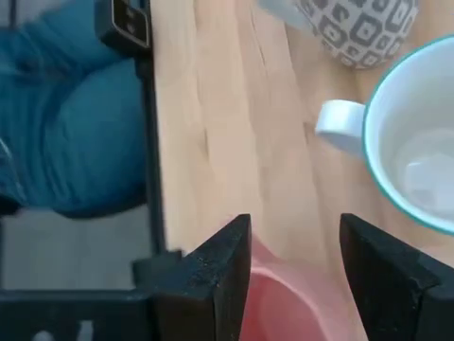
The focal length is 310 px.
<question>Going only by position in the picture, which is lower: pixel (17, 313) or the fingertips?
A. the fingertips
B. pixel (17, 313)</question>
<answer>B.</answer>
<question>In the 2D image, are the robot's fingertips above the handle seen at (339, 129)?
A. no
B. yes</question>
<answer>A.</answer>
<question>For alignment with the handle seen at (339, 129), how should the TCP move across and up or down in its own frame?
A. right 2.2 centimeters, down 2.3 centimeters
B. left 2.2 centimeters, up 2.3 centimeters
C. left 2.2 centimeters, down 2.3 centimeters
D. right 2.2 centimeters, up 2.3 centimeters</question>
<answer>D.</answer>
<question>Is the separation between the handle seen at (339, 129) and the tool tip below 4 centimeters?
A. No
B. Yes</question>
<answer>A.</answer>
